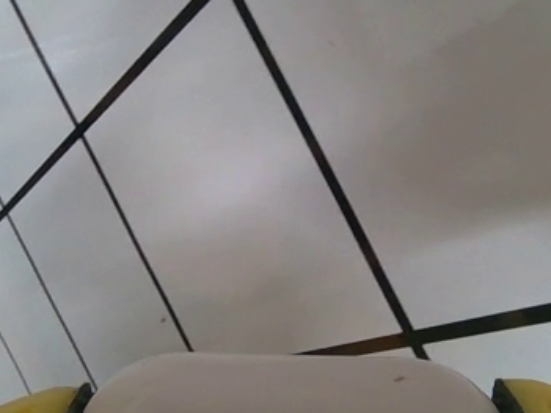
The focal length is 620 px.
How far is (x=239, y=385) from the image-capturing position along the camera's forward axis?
8.1cm

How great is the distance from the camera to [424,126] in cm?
12.8

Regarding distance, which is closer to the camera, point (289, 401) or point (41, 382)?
point (289, 401)

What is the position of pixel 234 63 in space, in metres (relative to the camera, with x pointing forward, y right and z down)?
(0.160, -0.011, -0.037)

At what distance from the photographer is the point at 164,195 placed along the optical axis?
0.20 m

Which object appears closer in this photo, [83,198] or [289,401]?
[289,401]

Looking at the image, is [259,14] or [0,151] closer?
[259,14]

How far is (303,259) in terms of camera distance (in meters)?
0.17

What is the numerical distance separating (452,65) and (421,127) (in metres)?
0.01

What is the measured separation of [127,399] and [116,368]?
8.20 inches

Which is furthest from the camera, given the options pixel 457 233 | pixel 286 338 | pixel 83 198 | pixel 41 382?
pixel 41 382

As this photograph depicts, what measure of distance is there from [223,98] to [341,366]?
100mm

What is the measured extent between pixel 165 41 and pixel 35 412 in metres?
0.12

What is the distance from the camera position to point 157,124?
0.628 ft

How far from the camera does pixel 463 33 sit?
0.380ft

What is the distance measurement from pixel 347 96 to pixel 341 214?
3.0cm

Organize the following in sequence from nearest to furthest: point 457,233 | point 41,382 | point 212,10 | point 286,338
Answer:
point 457,233 < point 212,10 < point 286,338 < point 41,382

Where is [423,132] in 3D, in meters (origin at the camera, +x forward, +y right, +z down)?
(0.129, 0.031, -0.015)

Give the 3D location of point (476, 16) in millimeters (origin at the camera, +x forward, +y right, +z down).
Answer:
(113, 37, -35)

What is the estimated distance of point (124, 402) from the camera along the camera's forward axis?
0.08m

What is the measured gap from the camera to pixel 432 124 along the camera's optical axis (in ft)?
0.42

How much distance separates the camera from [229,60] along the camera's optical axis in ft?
0.53

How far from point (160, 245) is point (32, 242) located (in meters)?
0.11
